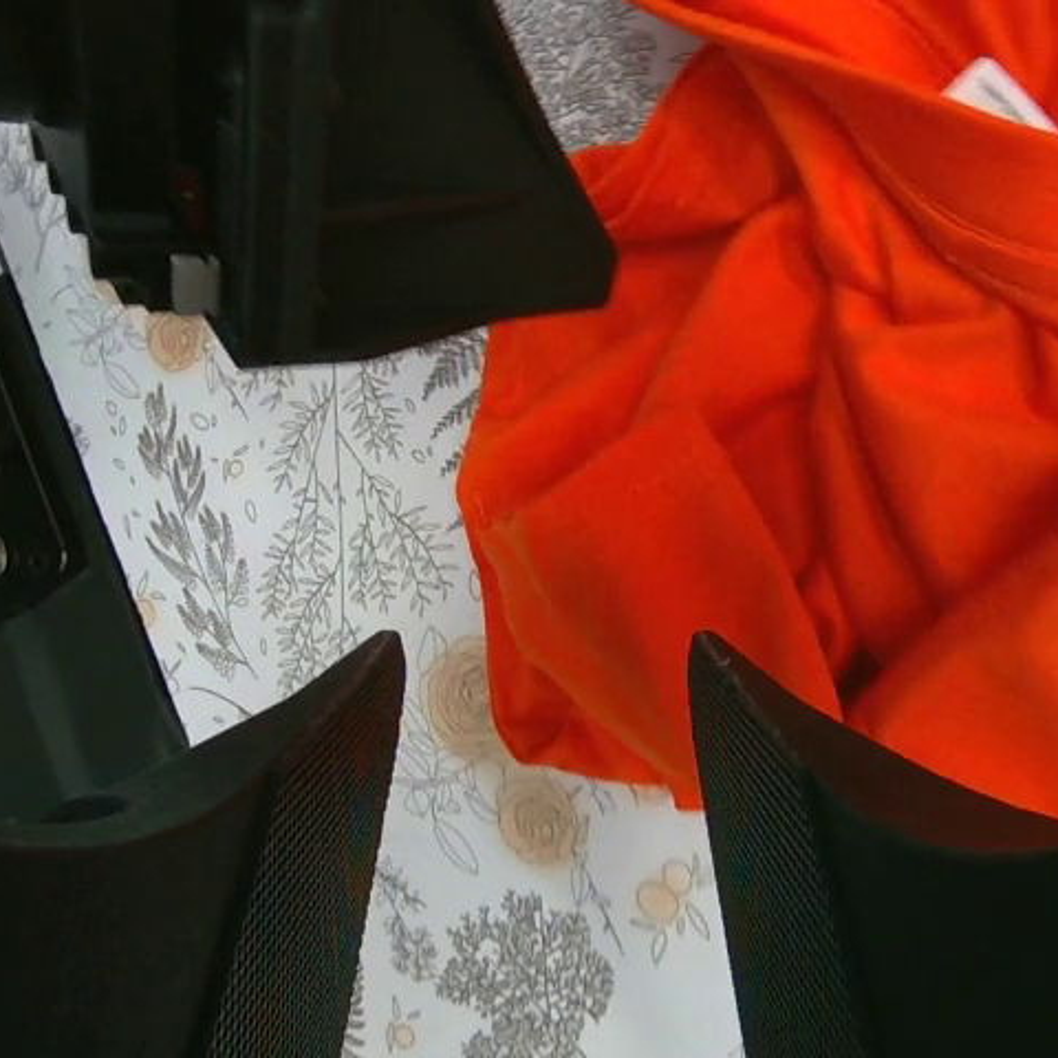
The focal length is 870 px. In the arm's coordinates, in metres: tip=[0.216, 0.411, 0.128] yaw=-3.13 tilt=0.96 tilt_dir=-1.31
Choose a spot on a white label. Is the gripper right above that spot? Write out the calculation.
White label: at (984, 87)
Going straight down, the gripper lands at: (632, 629)
Gap right in the picture ≈ 0.076 m
Gap up in the picture ≈ 0.108 m
Picture right, in the arm's axes = (cos(yaw), sin(yaw)) = (cos(-3.13), sin(-3.13)) = (-1.000, -0.012)
Picture up, in the arm's axes = (-sin(yaw), cos(yaw)) = (0.012, -1.000)
Move = gap right × picture right + gap up × picture up = 0.076 × (-1.000, -0.012) + 0.108 × (0.012, -1.000) = (-0.075, -0.109) m
Target = tip + move = (0.216, 0.411) + (-0.075, -0.109) = (0.141, 0.302) m
Length of the move = √((-0.075)² + (-0.109)²) = 0.132 m
Lined up (within 0.02 m)? 0.132 ≥ 0.02, so no
